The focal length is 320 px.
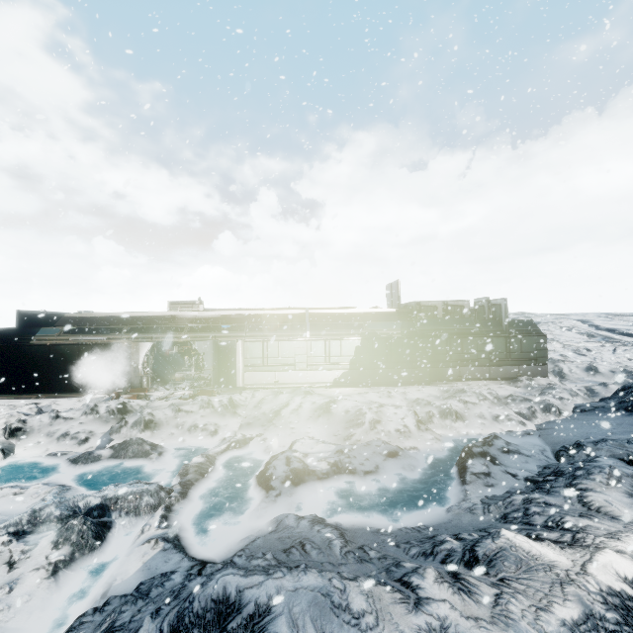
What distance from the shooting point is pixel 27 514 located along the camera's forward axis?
7219mm

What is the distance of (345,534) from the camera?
21.9 feet

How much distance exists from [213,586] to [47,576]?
4.44m

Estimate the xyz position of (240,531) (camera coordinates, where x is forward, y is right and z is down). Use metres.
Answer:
(7.36, -1.76, 5.00)

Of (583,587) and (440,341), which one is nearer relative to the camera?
(583,587)

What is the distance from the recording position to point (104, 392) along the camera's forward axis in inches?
683

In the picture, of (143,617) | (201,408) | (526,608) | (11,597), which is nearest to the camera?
(526,608)

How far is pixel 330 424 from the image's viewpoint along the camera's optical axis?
13.4 meters

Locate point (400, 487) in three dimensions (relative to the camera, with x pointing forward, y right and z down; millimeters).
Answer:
(9406, 2484, 5071)

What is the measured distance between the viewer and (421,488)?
9.49 meters

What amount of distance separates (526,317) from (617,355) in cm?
1915

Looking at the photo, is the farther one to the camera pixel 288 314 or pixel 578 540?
pixel 288 314

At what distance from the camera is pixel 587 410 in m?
14.2

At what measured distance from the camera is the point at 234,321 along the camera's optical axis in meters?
20.4

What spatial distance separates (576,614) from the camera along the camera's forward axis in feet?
11.4

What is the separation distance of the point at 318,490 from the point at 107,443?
9.02 meters

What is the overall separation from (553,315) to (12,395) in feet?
194

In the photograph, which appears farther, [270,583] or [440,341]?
[440,341]

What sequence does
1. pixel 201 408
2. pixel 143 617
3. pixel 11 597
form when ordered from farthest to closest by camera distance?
pixel 201 408
pixel 11 597
pixel 143 617

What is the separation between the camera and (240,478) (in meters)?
10.3

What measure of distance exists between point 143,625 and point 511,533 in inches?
204

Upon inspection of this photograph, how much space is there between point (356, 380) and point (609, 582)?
1472 cm

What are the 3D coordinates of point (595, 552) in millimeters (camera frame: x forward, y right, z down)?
(4277, 3776, 3188)
